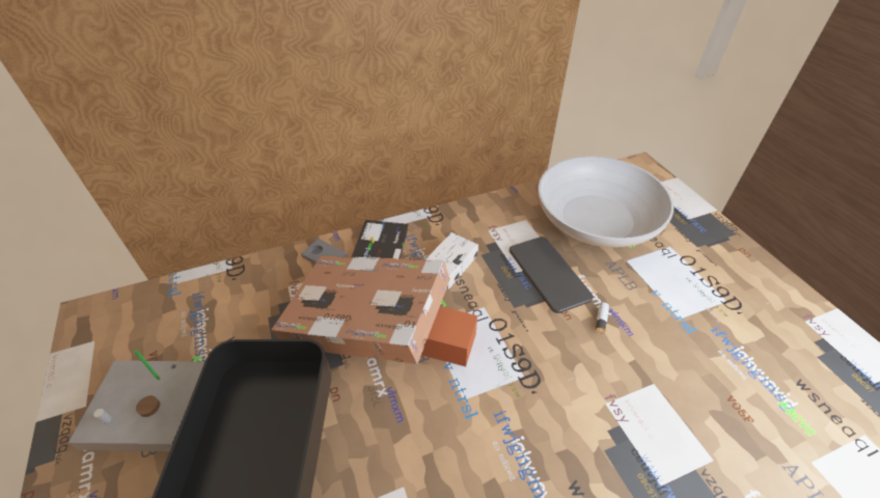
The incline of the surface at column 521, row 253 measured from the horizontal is 1 degree.
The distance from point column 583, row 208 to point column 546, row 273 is 19.8 cm.
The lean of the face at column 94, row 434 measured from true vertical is 90 degrees.
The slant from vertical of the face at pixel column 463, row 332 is 90 degrees.
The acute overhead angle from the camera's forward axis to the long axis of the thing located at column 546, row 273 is 23 degrees.
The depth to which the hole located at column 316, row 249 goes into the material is 0.8 cm.
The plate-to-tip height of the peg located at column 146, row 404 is 0.8 cm.
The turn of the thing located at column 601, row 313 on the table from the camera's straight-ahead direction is 20 degrees.
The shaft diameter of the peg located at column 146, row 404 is 2.6 cm.
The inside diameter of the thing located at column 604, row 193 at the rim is 22.9 cm.
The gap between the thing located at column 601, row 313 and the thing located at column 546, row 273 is 1.4 cm.
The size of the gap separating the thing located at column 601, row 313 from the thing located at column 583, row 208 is 10.5 cm.
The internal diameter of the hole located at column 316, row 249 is 2.2 cm.
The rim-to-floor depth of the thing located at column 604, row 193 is 5.6 cm.
